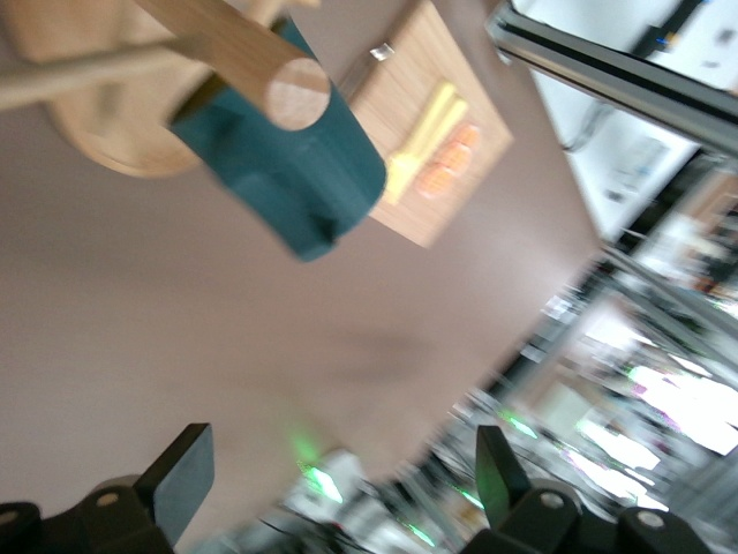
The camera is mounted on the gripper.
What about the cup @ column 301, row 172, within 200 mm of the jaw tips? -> yes
